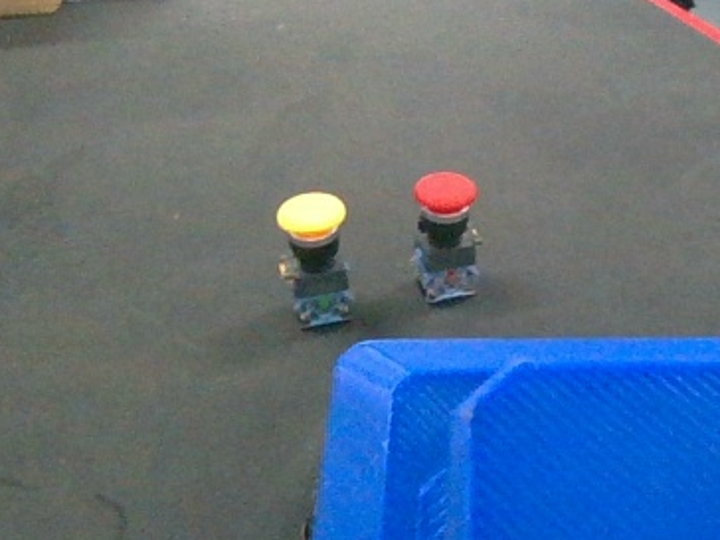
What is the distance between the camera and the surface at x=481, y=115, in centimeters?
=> 75.2 cm or so.
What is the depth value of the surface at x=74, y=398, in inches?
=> 18.6 in or so.
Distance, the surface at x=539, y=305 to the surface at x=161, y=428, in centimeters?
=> Estimated: 23.2 cm.
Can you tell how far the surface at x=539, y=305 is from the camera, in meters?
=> Its depth is about 0.502 m.
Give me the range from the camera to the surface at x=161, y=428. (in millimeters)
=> The camera is 446 mm from the surface at x=161, y=428.
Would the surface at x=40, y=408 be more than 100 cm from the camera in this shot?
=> no
